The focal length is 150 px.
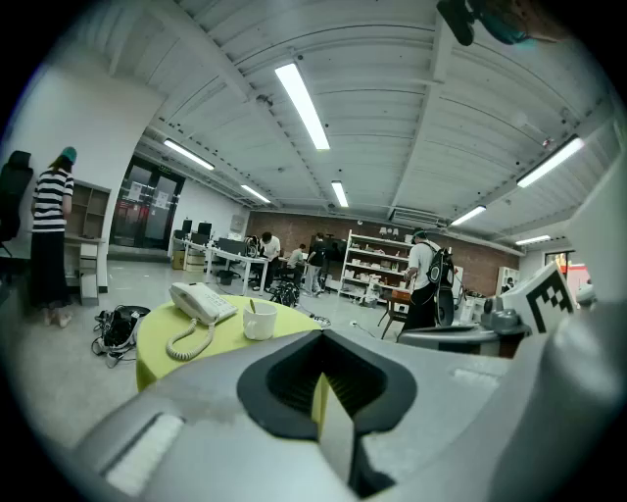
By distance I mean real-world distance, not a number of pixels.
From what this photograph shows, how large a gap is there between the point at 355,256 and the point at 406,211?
186.3 centimetres

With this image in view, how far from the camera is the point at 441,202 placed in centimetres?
268.8

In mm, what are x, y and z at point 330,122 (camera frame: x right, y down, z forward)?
(185, -1718, 1559)

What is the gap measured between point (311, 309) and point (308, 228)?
9.024 ft

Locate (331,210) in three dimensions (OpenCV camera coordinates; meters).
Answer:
(0.477, -1.352, 4.541)

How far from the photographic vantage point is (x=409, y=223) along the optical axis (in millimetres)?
3741

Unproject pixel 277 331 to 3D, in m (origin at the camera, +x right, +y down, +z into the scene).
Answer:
(-0.131, 0.267, 0.460)

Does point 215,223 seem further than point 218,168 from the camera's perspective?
Yes

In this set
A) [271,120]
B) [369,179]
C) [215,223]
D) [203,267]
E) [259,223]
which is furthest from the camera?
[259,223]

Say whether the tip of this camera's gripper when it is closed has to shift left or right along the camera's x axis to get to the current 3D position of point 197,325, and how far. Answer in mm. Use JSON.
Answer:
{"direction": "left", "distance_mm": 340}

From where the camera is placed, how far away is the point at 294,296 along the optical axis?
249.0 cm

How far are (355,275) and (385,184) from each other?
243.8cm

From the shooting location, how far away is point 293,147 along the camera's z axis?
7.155 feet

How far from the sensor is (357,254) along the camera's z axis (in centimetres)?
417.9

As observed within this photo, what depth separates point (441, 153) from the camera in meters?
1.465

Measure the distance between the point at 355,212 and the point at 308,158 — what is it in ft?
7.815

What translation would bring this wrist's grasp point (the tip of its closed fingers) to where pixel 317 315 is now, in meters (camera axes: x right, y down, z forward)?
(0.016, 1.008, 2.309)

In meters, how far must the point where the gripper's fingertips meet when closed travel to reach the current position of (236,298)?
0.657

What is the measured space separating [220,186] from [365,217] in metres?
4.579

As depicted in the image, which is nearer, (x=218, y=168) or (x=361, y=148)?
(x=361, y=148)

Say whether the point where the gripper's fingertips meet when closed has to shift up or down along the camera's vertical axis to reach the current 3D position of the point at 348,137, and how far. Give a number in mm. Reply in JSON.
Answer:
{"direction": "up", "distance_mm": 1707}

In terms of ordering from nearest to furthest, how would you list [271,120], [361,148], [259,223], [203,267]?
1. [271,120]
2. [361,148]
3. [203,267]
4. [259,223]

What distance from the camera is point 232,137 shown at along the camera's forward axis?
201.1 cm

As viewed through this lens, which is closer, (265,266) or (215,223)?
(265,266)

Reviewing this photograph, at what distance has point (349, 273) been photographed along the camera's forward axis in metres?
3.943

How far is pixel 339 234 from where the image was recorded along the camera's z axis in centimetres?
444.1

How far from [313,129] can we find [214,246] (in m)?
2.715
